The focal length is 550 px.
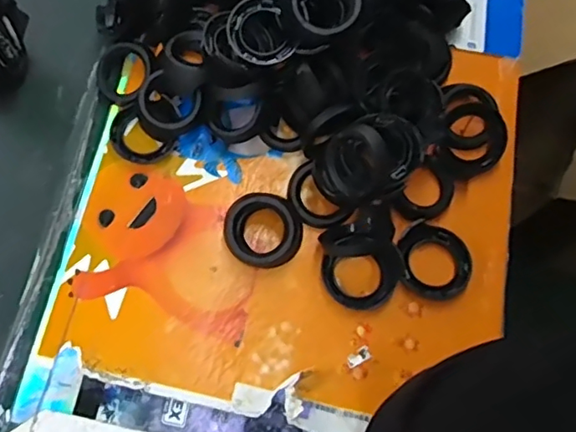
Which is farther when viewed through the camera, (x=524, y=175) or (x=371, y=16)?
(x=524, y=175)

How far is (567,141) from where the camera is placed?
852mm

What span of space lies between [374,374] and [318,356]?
48mm

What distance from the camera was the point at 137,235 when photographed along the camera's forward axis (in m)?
0.476

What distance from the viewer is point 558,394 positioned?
1279 millimetres

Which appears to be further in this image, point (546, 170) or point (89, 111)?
point (546, 170)

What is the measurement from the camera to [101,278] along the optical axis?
18.12 inches

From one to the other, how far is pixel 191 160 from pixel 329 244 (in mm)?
149

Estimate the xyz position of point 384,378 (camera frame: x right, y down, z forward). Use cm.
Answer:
(7.7, 13.1, 45.9)

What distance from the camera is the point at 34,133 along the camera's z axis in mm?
545

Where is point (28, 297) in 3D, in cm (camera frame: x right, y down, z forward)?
(-21.9, 6.9, 45.1)

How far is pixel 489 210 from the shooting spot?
516 millimetres

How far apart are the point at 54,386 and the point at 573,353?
3.956 feet

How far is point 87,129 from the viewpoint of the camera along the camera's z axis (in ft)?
1.678

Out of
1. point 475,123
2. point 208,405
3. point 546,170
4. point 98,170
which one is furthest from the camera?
point 546,170

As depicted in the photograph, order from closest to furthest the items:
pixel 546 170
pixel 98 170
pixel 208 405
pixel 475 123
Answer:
pixel 208 405 < pixel 98 170 < pixel 475 123 < pixel 546 170

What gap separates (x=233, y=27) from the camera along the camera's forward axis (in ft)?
1.547

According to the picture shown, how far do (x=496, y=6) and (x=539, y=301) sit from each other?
2.985 feet

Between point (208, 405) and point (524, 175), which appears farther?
point (524, 175)

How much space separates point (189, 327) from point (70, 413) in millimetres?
113

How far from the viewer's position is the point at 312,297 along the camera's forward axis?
0.474 metres

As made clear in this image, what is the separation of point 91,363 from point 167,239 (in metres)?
0.119

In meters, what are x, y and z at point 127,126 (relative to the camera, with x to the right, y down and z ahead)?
(-0.150, -0.083, 0.505)
